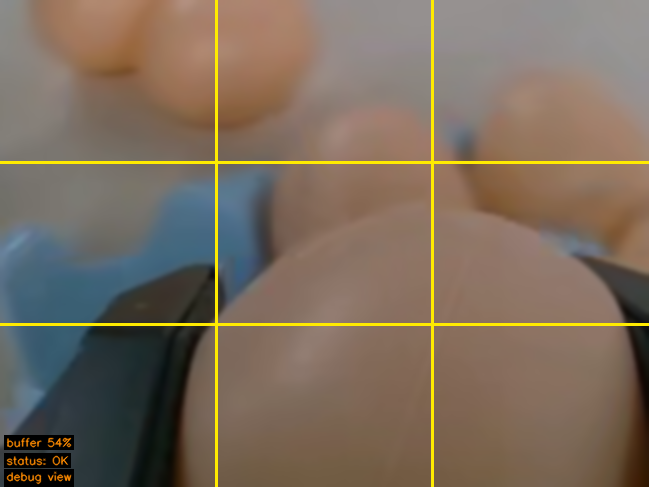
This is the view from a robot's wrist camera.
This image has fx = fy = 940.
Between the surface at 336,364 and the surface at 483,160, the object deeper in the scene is the surface at 483,160.
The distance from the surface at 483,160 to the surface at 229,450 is 15 centimetres.
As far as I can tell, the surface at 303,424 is 6 centimetres from the camera.
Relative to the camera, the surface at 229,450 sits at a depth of 7 centimetres.
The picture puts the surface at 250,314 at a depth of 7 centimetres.
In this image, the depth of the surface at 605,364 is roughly 7 centimetres.
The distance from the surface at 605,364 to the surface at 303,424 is 2 centimetres.
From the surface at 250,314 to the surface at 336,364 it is 1 centimetre.
